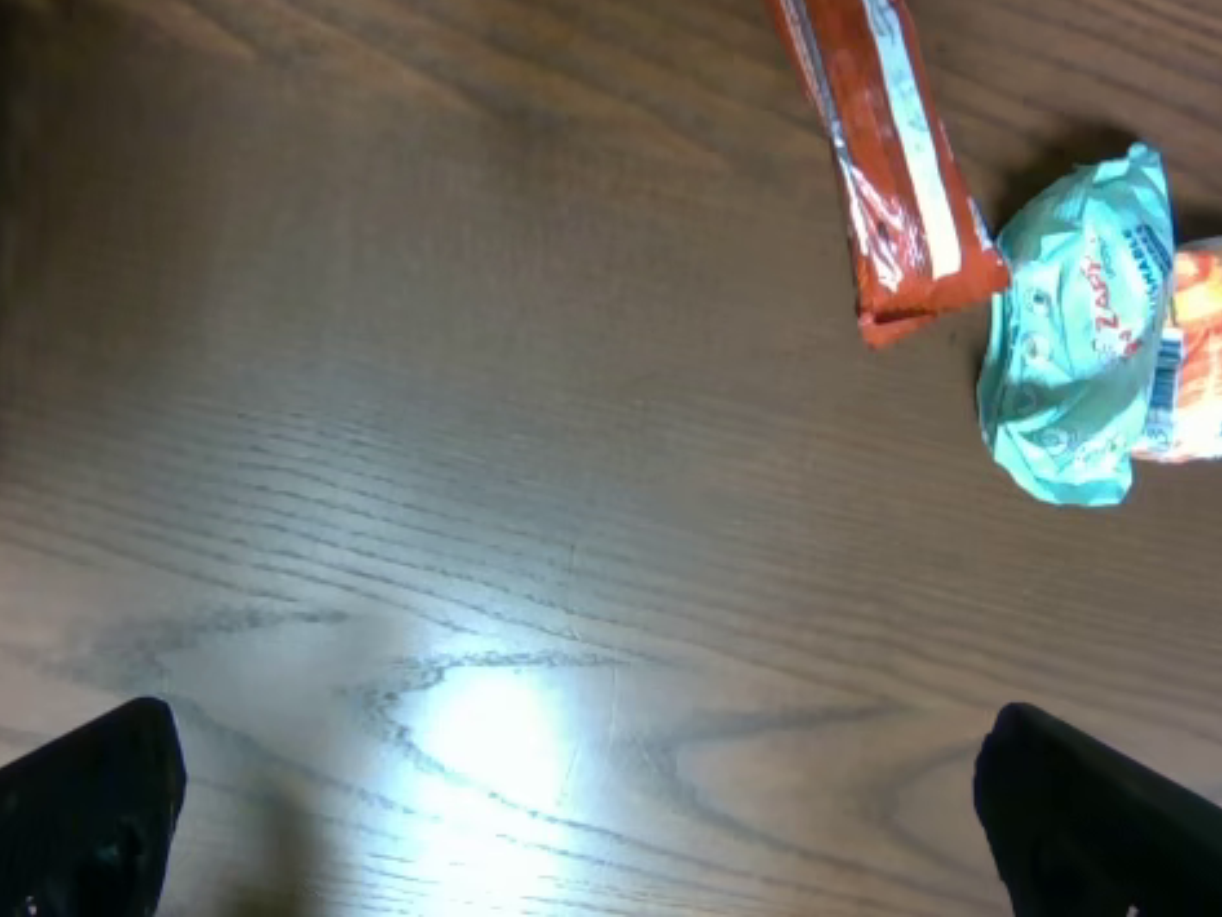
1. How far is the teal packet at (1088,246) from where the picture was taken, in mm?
262 millimeters
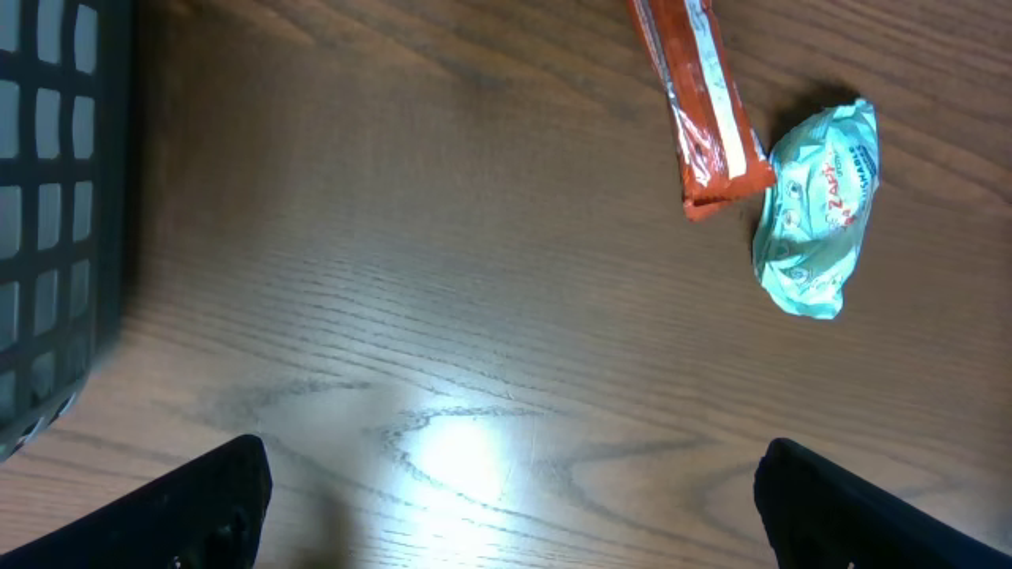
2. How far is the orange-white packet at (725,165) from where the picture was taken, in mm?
273 millimeters
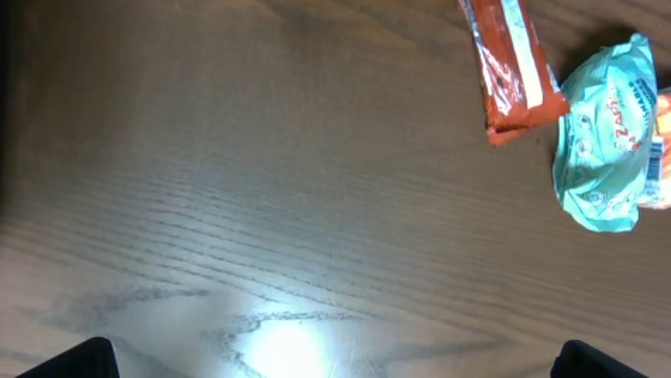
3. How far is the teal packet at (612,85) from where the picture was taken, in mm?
266 millimeters
